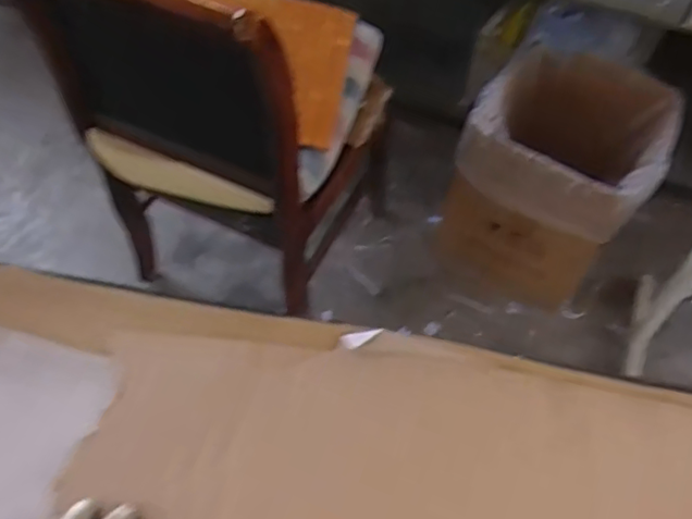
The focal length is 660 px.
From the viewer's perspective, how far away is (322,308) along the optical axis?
4.922 feet

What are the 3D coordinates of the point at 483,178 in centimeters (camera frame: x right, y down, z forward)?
(28.6, -16.7, 136.2)

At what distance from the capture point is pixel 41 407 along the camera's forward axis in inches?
23.07

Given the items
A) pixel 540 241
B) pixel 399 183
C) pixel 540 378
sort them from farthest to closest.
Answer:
1. pixel 399 183
2. pixel 540 241
3. pixel 540 378

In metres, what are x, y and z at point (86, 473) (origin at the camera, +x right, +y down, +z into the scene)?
(-0.222, 0.183, 0.565)

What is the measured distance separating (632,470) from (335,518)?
0.874 feet

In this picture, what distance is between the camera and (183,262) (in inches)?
64.43

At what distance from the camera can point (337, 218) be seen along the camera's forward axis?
55.98 inches

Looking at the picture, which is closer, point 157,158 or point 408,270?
point 157,158

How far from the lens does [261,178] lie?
1.04 metres

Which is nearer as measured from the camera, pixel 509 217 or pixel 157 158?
pixel 157 158

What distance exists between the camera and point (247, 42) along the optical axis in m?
0.74

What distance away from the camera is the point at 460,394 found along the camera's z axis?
61.4cm

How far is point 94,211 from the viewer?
5.565ft

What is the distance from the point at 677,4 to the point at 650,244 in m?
0.60

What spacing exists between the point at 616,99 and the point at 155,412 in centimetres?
128.1

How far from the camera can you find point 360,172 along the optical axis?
4.818ft

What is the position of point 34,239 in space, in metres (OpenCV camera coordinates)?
(-0.786, -0.049, 1.663)

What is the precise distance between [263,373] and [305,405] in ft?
0.16

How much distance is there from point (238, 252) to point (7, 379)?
3.628ft

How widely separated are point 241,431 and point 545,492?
10.81 inches

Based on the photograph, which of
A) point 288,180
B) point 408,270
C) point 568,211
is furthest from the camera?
point 408,270

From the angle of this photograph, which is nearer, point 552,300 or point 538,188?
point 538,188
